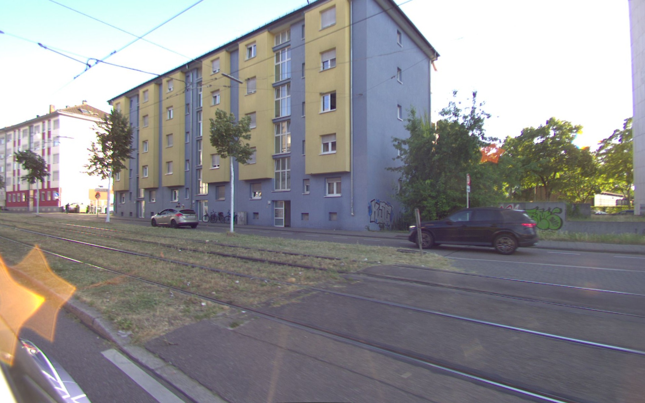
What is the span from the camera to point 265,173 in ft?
84.7

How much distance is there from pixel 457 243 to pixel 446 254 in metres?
2.09

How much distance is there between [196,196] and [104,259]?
2484cm

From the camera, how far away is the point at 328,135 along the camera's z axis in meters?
22.5

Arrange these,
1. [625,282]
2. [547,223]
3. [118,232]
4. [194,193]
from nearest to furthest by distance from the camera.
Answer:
1. [625,282]
2. [547,223]
3. [118,232]
4. [194,193]

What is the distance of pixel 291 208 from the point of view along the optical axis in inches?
978

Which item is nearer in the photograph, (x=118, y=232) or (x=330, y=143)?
(x=118, y=232)

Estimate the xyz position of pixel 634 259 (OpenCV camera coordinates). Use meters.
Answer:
(10.27, 1.85, 10.86)

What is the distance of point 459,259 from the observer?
10040 mm

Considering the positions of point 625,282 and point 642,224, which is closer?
point 625,282

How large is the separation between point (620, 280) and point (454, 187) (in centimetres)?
1216

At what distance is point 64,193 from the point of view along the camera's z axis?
180 ft

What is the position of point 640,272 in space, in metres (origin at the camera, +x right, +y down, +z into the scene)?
(7.68, 1.67, 7.99)

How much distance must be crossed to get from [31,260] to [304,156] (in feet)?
57.8

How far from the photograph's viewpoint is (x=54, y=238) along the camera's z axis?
13.4 metres

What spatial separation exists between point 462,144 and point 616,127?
34.2 meters

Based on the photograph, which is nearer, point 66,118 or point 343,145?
point 343,145

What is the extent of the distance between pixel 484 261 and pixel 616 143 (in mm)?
42647

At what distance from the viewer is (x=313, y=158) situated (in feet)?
75.4

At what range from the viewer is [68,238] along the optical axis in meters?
13.5

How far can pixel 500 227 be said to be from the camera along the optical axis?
11.9 m

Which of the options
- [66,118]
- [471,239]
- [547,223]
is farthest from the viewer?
[66,118]

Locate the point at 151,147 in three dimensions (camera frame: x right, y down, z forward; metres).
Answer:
(-18.24, -5.64, 36.82)
